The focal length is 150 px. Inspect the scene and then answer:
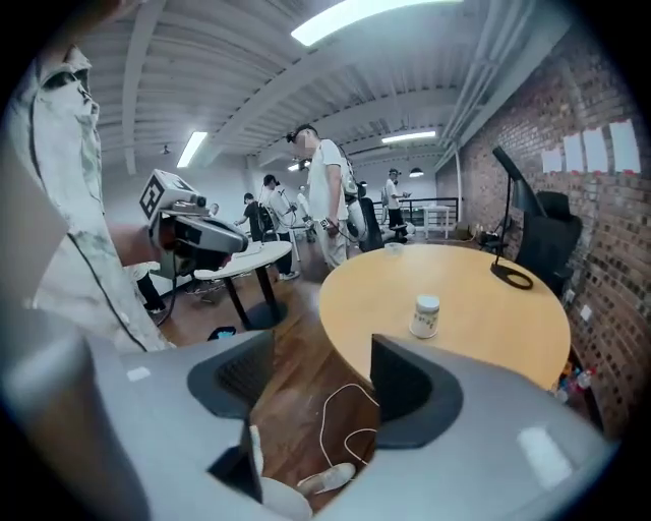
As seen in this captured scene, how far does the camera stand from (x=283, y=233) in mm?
2231

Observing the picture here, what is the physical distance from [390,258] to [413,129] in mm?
4502

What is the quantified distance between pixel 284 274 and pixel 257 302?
723 mm

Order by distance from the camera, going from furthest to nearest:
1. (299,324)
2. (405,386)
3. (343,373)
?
1. (299,324)
2. (343,373)
3. (405,386)

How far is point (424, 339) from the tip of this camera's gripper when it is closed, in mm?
350

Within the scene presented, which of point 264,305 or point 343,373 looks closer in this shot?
point 343,373

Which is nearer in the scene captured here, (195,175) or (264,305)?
(264,305)

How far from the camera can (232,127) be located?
183.4 cm

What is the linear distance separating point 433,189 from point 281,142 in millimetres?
5000

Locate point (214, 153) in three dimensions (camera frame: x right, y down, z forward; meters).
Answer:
(-2.236, -2.136, 2.315)

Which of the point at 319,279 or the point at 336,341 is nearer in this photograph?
the point at 336,341

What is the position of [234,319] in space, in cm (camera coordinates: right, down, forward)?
(-111.3, 72.8, 165.3)

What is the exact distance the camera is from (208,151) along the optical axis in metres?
2.239

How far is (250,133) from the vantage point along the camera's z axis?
2543 mm

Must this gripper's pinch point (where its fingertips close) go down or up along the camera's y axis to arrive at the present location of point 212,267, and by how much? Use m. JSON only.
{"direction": "up", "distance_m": 0.041}

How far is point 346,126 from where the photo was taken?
237.7 cm

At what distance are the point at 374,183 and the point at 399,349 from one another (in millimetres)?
5877

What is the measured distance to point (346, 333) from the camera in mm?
379

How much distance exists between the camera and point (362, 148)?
391.6cm

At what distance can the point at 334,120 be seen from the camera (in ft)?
7.877

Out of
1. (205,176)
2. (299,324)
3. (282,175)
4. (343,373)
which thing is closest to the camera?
(343,373)

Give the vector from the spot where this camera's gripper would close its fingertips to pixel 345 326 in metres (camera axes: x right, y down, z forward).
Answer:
(0.063, 0.134, 0.304)

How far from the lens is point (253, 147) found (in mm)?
3188

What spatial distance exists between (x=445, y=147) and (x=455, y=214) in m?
2.090

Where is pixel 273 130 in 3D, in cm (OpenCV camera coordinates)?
(-113.9, -280.0, 267.0)

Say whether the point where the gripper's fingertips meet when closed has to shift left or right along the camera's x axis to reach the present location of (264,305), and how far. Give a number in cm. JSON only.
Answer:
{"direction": "left", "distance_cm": 76.7}

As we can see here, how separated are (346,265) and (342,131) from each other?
4.143 metres
